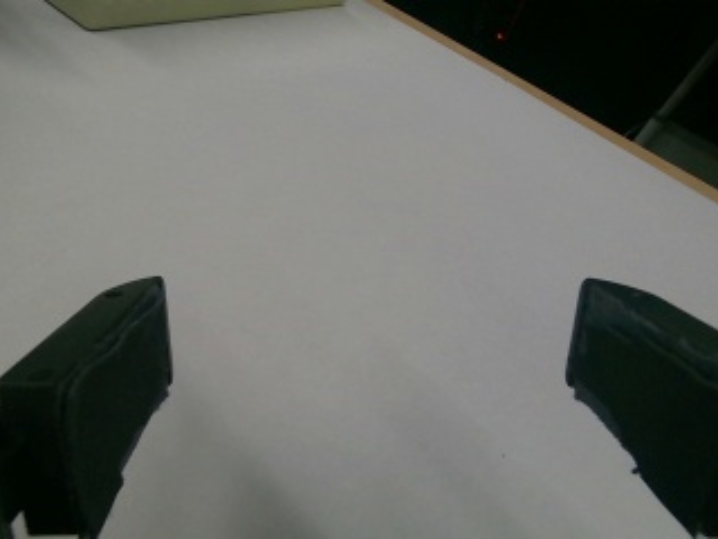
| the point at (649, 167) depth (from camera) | 40 cm |
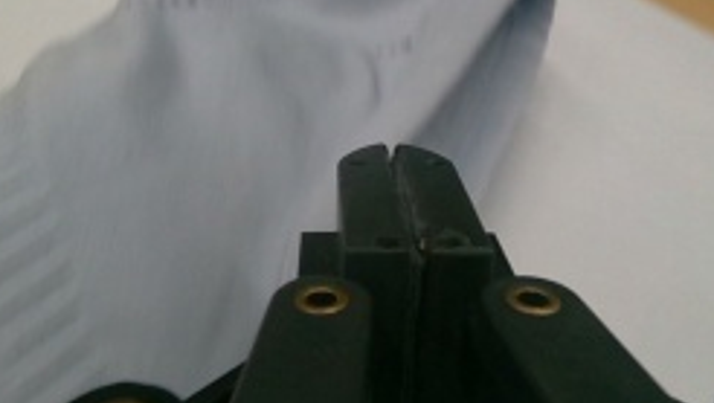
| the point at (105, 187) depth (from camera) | 16 cm |
